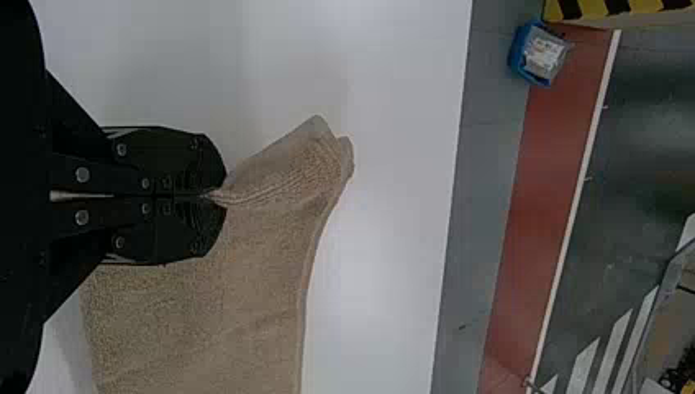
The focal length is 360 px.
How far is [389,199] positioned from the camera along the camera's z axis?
373mm

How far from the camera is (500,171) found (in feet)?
6.405

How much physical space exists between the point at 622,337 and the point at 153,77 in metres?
5.843

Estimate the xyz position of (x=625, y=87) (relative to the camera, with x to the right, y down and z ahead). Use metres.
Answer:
(2.005, -0.778, 2.537)

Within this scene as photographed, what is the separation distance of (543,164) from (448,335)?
120.3 cm

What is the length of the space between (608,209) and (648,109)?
0.875 meters

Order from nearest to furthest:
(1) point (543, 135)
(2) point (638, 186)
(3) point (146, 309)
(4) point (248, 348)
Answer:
(3) point (146, 309) → (4) point (248, 348) → (1) point (543, 135) → (2) point (638, 186)

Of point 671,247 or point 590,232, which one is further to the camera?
point 671,247

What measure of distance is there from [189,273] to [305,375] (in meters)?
0.192

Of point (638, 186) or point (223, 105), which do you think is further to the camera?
point (638, 186)

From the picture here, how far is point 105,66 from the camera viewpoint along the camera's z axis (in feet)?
0.683

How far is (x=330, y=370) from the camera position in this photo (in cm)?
39.8

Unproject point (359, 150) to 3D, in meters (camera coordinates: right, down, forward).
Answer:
(0.011, -0.042, 0.332)

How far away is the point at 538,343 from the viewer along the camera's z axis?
2948 millimetres

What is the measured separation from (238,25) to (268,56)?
28 millimetres

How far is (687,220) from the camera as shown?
4.754 m

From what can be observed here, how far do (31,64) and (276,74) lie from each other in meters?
0.187

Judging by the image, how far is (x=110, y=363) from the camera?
24.6 cm

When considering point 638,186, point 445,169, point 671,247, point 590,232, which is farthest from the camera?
point 671,247

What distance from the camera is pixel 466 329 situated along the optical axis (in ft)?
7.316

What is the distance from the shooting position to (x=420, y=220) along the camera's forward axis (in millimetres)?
411

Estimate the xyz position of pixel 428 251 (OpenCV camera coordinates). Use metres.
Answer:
(0.099, 0.069, 0.435)
